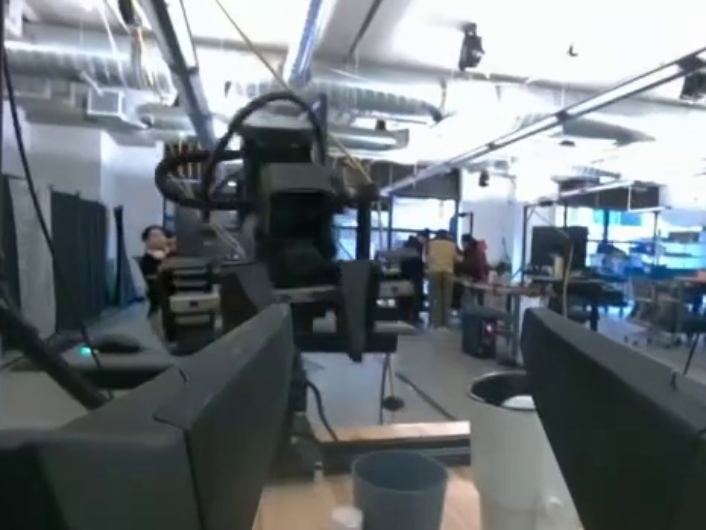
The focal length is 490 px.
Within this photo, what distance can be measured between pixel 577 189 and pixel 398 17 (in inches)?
117.36

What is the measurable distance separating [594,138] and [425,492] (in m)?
5.570

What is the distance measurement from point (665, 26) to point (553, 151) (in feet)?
6.482

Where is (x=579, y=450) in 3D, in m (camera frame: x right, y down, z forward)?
(0.039, 0.032, 0.083)

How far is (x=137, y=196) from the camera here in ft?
17.374

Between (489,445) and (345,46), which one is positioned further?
(345,46)

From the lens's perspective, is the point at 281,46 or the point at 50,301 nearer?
the point at 281,46

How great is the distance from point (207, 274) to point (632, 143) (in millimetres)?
5963

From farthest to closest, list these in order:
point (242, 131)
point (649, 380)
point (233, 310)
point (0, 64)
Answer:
point (0, 64) > point (242, 131) > point (233, 310) > point (649, 380)

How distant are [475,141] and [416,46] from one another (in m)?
1.515

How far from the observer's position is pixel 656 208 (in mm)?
5418

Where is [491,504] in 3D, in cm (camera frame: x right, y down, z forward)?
(12.8, 22.1, 44.6)

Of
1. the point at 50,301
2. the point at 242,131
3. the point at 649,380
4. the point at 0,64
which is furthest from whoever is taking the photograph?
the point at 50,301

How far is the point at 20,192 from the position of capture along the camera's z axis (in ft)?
14.851

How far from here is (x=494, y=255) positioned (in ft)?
17.991

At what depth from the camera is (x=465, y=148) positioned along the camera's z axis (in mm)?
5441

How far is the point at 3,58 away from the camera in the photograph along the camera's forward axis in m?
0.605

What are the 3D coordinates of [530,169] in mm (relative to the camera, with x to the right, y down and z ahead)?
(2031, -1090, 5544)

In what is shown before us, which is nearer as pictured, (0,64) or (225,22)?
(0,64)

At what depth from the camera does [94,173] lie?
5.128 metres

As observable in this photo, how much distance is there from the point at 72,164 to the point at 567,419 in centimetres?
584.3

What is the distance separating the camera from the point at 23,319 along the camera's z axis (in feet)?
1.981

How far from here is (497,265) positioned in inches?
210.23
